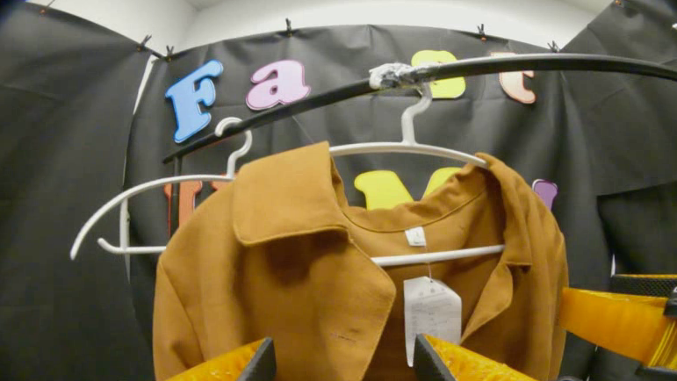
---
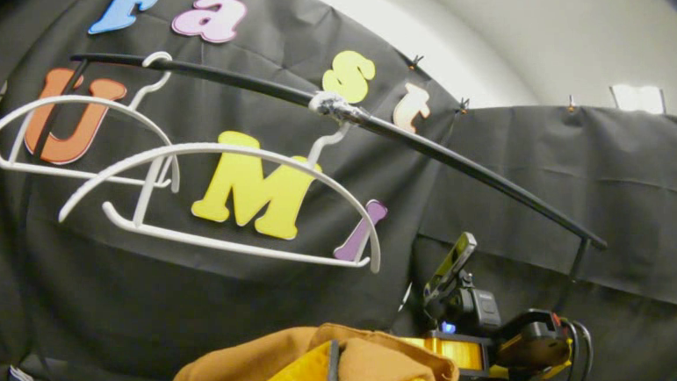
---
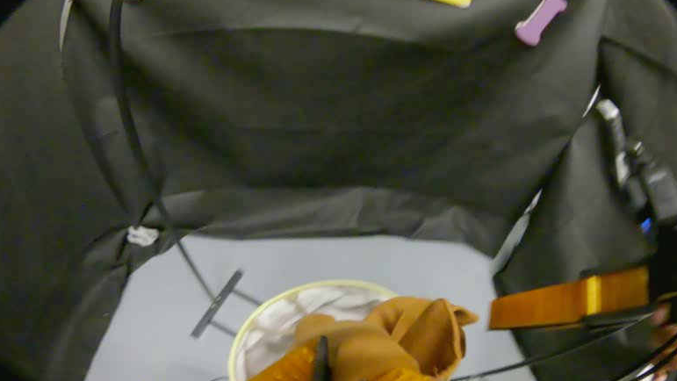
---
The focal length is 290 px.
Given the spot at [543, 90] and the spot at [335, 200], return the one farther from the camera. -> spot at [335, 200]
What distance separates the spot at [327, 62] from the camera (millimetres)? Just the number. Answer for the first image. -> 870
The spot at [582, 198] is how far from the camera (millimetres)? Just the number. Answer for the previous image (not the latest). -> 573
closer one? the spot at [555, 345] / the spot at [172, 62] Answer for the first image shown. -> spot at [555, 345]
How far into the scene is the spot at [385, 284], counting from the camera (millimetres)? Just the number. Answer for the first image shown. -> 151
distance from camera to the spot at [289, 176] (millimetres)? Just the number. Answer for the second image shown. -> 788
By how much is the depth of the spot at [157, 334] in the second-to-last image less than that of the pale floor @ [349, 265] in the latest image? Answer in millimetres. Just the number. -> 360
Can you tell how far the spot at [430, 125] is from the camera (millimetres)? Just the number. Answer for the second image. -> 1037
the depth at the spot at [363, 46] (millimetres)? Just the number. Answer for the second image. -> 906
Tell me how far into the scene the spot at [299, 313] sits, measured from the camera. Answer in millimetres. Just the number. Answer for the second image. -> 821
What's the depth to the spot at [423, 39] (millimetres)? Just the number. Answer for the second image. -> 1102
